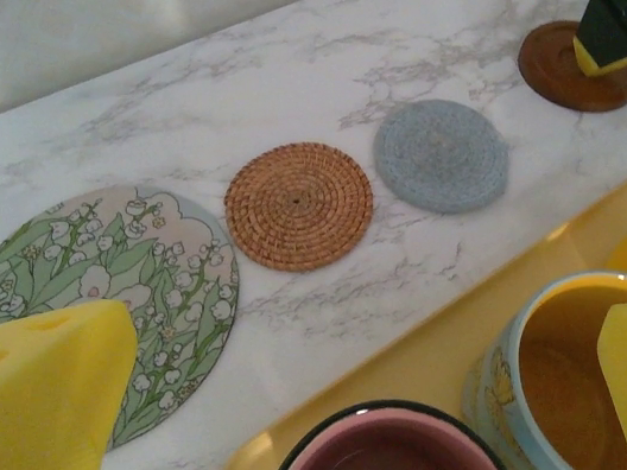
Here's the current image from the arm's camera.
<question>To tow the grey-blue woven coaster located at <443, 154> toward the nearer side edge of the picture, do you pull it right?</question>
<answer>Yes</answer>
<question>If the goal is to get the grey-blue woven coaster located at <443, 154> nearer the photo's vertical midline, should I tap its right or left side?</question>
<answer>Right</answer>
